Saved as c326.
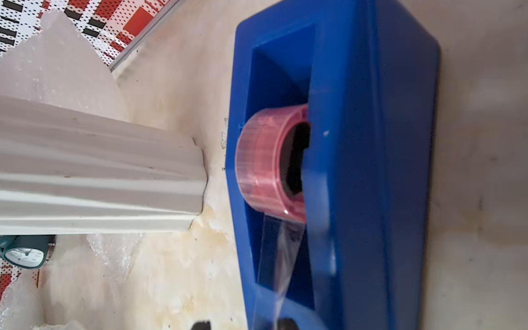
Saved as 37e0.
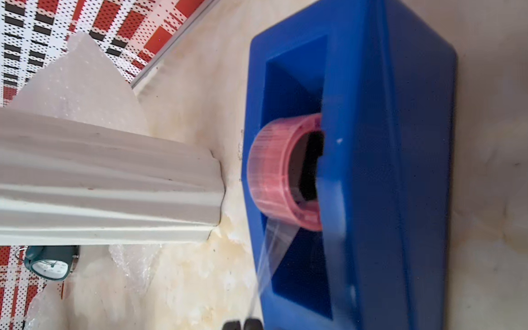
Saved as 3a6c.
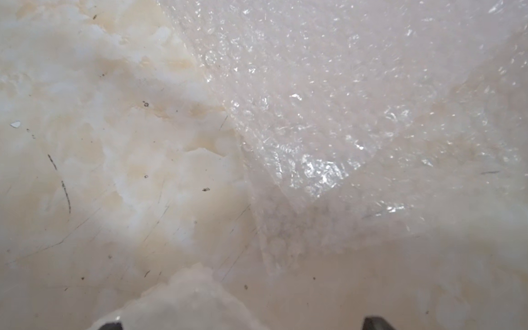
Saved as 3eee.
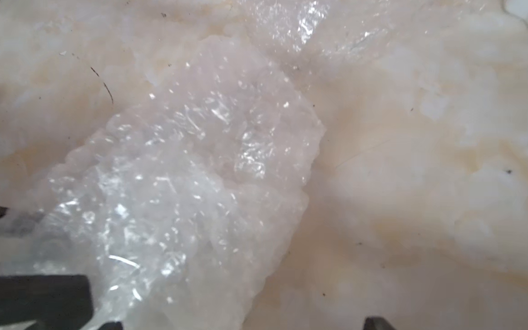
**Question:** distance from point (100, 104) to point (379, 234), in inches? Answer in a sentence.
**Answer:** A straight line from point (100, 104) to point (379, 234) would be 8.6 inches long.

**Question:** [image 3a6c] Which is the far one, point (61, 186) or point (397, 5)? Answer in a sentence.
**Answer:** Of point (61, 186) and point (397, 5), the more distant from the viewpoint is point (61, 186).

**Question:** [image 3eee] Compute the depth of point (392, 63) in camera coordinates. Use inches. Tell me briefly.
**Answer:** Point (392, 63) sits 7.9 inches from the camera.

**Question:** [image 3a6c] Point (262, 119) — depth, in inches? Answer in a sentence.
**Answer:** Seen from the camera, point (262, 119) lies at a depth of 7.0 inches.

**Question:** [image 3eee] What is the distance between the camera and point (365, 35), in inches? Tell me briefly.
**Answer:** Measured from the camera, point (365, 35) is 8.0 inches away.

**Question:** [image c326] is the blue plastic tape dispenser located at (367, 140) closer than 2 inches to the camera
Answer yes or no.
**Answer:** no

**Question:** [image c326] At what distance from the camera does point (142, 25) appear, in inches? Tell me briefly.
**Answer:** From the lens, point (142, 25) is about 17.6 inches away.

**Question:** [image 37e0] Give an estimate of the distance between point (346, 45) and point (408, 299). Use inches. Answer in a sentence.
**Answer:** Taking depth into account, point (346, 45) and point (408, 299) are 3.1 inches apart.

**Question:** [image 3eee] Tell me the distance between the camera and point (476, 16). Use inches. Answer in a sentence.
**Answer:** Relative to the camera, point (476, 16) sits at a depth of 7.9 inches.

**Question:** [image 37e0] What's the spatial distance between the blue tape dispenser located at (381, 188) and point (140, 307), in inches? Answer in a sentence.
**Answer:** The actual distance between the blue tape dispenser located at (381, 188) and point (140, 307) is close to 13.8 inches.

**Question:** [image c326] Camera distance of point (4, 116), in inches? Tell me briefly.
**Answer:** From the lens, point (4, 116) is about 6.2 inches away.

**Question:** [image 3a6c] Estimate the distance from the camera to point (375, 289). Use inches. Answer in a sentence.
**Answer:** The distance between the camera and point (375, 289) comes out to 6.4 inches.

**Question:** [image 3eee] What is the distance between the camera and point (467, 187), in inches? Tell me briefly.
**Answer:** The distance from the camera to point (467, 187) is 6.5 inches.

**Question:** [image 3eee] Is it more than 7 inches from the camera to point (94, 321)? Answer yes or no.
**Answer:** no

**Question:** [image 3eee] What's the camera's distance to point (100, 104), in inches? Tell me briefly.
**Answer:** The distance from the camera to point (100, 104) is 9.2 inches.

